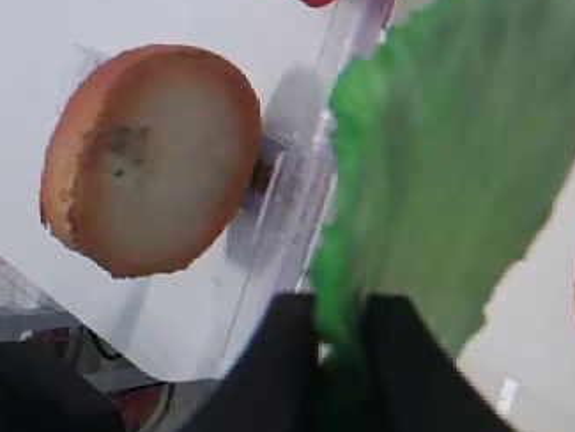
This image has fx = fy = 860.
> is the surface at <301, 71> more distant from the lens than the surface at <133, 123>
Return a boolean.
True
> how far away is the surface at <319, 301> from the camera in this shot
Roughly 107 mm
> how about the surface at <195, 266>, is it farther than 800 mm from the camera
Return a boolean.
False
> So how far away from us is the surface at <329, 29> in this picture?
Roughly 360 mm
